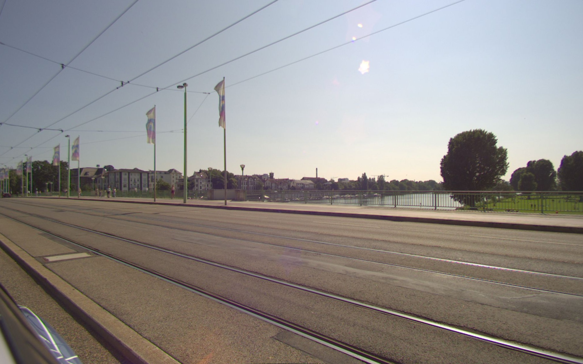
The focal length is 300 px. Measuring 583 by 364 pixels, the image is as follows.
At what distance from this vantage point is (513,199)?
15.7 meters

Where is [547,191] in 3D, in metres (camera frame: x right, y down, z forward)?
(12.63, 0.50, 14.70)

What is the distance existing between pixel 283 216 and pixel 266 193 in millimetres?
10825

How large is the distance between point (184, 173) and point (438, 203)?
68.4 feet

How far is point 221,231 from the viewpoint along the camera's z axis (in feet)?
31.6

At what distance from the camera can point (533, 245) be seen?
24.9 ft

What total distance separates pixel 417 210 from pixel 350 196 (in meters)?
5.26

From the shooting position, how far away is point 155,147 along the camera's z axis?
105 feet

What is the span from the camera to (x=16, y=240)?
8.27 m

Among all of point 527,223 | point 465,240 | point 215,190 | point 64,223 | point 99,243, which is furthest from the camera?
point 215,190

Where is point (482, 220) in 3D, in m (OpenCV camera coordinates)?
(7.87, 1.55, 12.22)

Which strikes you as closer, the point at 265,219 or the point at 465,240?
the point at 465,240

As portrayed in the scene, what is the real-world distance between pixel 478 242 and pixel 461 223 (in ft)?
16.2

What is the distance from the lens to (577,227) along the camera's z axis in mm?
10200

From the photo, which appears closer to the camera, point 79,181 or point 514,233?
point 514,233

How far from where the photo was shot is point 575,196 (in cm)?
1419

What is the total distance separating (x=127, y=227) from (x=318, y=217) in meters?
8.96

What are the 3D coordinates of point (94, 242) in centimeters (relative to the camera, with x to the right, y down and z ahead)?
(-502, 157, 790)

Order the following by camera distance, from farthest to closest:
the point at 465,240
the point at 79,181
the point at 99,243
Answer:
the point at 79,181 → the point at 465,240 → the point at 99,243

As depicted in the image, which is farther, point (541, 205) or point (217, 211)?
point (217, 211)

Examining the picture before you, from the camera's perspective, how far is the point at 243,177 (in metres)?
29.5

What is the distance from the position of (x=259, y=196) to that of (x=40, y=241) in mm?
20210

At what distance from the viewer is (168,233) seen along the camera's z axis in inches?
368
